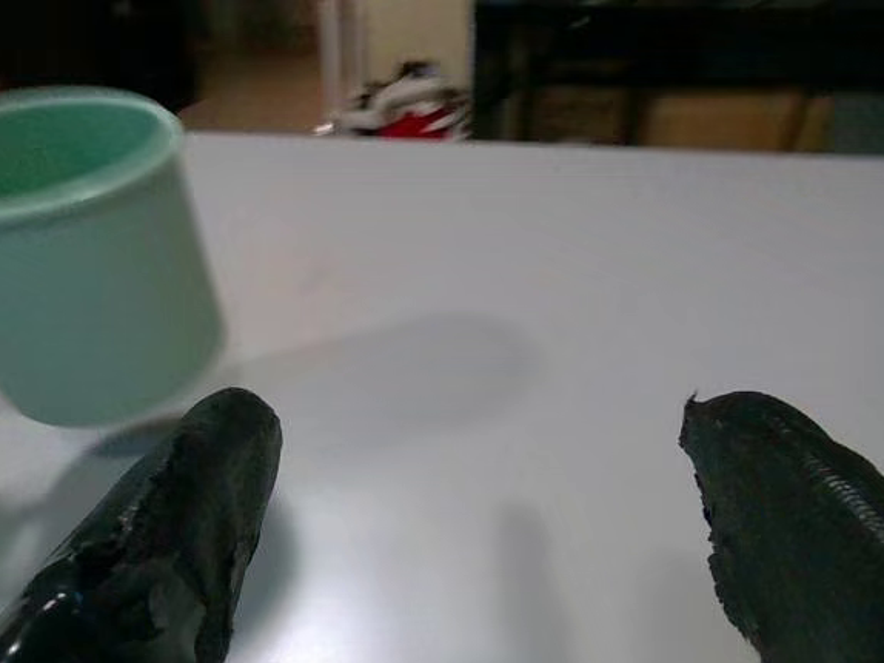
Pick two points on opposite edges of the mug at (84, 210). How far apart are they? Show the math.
Actual span ≈ 11.4 cm
Opposite edges: (84, 88), (84, 426)
Apparent span = 426 − 88 = 338 px
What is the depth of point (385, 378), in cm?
29.4
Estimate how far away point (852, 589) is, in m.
0.064
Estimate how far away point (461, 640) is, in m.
0.190
